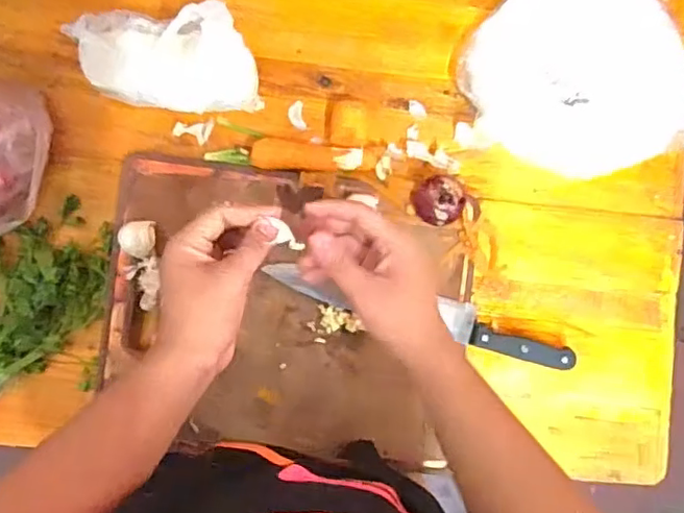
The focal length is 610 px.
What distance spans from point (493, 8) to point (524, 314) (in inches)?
13.36

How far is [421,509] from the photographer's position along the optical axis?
1.980 ft

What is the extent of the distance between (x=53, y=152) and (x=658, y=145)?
65.1 cm

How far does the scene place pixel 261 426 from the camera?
64.3 cm

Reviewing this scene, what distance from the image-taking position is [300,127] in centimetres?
65.7

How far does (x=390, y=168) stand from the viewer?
65.1 centimetres

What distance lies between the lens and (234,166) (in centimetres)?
64.8

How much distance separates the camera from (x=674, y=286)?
674 mm

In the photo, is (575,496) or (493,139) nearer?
(575,496)

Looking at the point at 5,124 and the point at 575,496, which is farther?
the point at 5,124

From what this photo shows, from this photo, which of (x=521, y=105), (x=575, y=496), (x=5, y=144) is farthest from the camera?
(x=521, y=105)

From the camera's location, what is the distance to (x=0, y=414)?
2.055 feet

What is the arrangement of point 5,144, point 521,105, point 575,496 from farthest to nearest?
point 521,105
point 5,144
point 575,496

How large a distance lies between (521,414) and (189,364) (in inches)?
15.74

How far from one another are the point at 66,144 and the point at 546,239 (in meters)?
0.52

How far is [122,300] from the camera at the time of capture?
622 mm

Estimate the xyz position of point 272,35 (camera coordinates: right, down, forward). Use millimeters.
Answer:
(-76, -245, 692)

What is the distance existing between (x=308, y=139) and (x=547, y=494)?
418 millimetres

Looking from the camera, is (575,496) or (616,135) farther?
(616,135)

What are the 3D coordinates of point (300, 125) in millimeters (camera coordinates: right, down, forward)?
(-43, -139, 658)

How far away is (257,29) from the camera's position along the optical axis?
2.267 feet

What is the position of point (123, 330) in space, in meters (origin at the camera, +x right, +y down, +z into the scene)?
(-0.220, 0.075, 0.620)

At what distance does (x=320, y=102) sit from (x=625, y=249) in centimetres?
37.7
